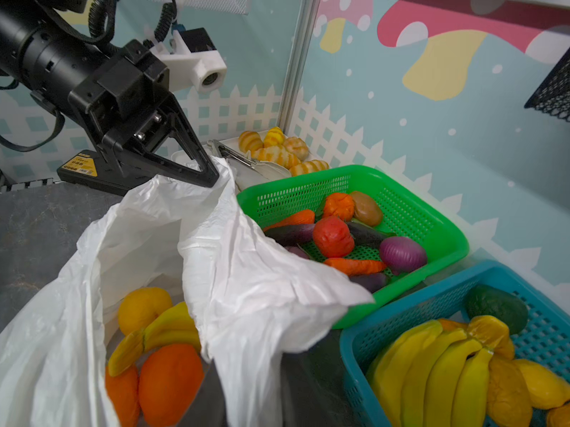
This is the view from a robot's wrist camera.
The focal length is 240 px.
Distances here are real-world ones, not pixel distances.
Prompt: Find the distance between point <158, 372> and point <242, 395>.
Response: 24.8 cm

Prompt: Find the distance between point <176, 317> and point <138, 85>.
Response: 24.9 cm

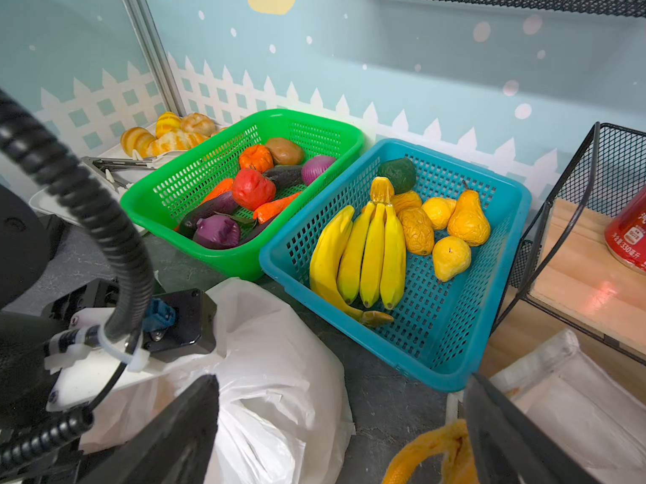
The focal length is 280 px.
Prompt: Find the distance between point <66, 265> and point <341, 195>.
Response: 45.8 cm

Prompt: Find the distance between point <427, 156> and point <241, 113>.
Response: 46.8 cm

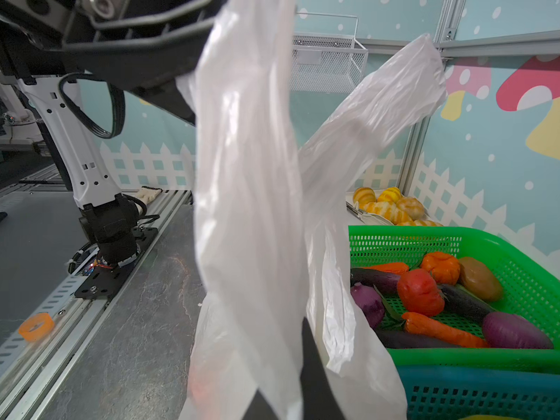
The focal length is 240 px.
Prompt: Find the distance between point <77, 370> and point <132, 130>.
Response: 57.7 cm

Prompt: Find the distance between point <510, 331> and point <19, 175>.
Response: 139.1 cm

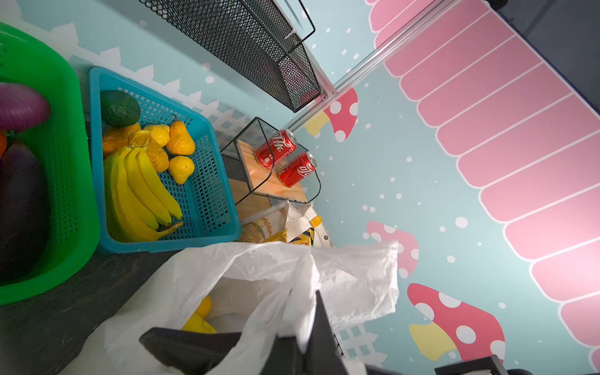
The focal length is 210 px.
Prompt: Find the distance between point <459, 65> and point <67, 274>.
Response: 97.1 cm

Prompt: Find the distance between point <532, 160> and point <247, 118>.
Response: 85.2 cm

